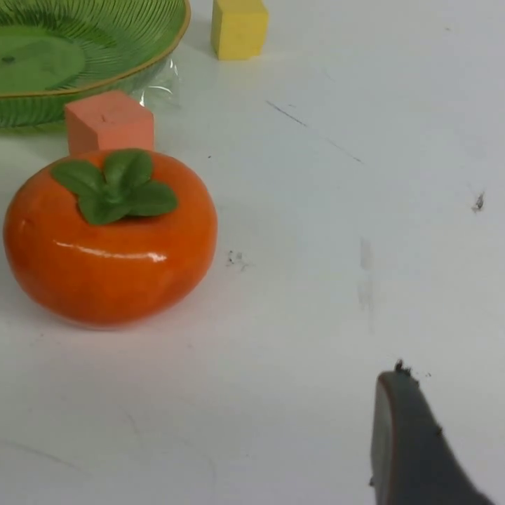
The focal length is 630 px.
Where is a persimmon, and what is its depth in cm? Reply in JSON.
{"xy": [111, 214], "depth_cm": 24.7}
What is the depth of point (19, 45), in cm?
46.2
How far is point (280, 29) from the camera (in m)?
0.521
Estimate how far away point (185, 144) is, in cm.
39.1
